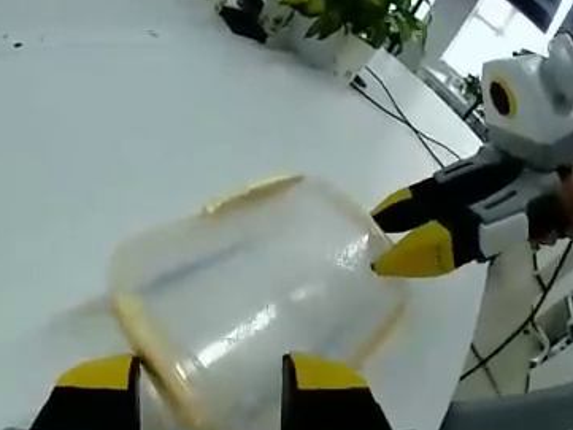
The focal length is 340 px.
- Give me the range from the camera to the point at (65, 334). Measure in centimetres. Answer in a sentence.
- The estimated depth of the point at (65, 334) from the camera is 14.6 centimetres.
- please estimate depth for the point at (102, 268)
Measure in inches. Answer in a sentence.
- The range from the camera to the point at (102, 268) is 7.2 inches.
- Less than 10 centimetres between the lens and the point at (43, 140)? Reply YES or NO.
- NO.
